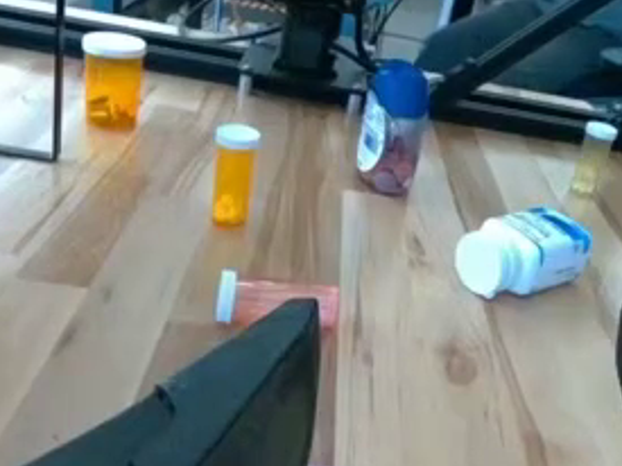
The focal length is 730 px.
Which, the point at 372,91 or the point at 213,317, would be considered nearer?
the point at 213,317

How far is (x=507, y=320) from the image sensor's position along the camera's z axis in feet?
1.425

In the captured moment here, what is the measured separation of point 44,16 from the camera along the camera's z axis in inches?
30.91

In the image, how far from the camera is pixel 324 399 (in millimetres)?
353

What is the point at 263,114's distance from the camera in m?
0.682

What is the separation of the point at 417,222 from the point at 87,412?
279 millimetres

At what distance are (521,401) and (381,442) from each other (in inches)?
3.34

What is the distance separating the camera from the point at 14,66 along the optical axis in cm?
69.1

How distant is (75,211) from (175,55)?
0.308m

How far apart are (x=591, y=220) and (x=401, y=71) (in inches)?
7.91

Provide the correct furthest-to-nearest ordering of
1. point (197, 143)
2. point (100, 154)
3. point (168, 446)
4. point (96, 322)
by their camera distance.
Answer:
point (197, 143)
point (100, 154)
point (96, 322)
point (168, 446)

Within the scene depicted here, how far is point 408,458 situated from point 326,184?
279 millimetres

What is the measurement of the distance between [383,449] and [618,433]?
4.93 inches

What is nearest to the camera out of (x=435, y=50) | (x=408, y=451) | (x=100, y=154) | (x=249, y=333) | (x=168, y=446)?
(x=168, y=446)

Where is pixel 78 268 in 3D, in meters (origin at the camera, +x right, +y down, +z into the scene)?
(-0.125, 0.019, 0.423)

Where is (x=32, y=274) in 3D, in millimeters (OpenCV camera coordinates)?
(-145, 22, 413)

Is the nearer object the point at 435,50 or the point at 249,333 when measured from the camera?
the point at 249,333

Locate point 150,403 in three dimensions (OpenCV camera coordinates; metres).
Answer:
(-0.015, 0.017, 0.075)

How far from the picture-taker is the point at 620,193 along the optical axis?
2.122 ft

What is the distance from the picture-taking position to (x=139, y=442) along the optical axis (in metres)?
0.067

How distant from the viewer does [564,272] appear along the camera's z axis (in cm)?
46.5

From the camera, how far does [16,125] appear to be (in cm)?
58.1

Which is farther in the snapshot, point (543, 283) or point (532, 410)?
point (543, 283)
